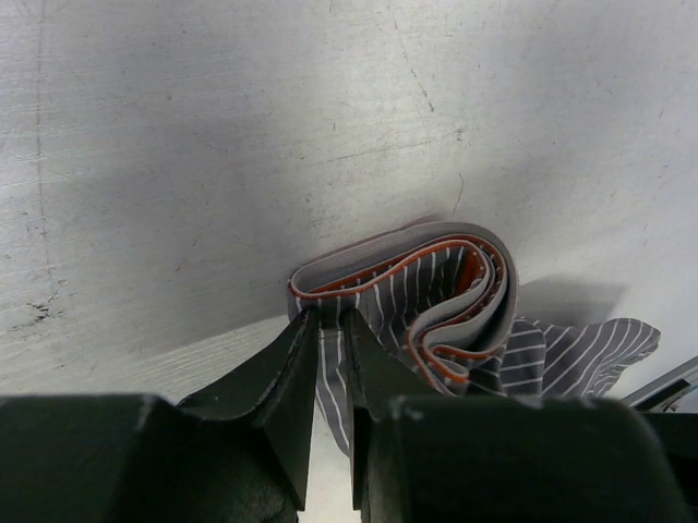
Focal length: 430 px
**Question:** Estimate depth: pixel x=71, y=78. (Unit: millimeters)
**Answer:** 90

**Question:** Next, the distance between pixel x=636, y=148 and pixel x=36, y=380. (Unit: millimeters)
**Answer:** 257

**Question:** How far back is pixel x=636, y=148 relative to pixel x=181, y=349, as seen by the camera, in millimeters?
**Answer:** 58

